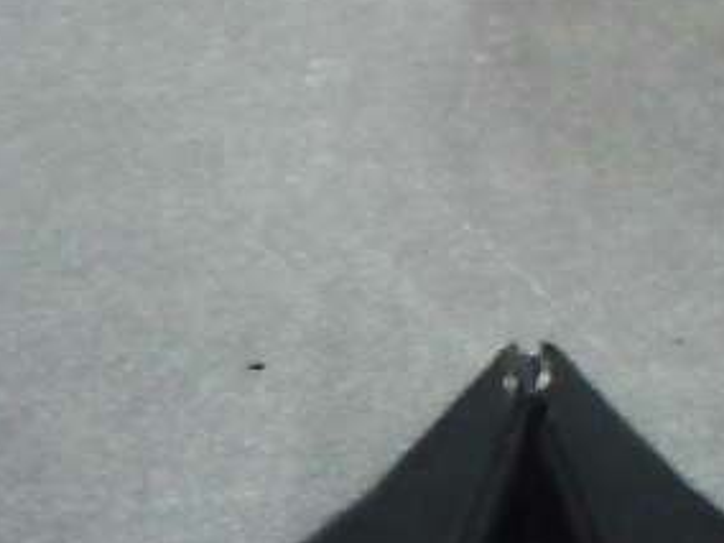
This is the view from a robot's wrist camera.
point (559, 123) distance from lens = 13 inches
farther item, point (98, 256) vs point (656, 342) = point (98, 256)
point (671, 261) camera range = 12 inches
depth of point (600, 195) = 12 inches
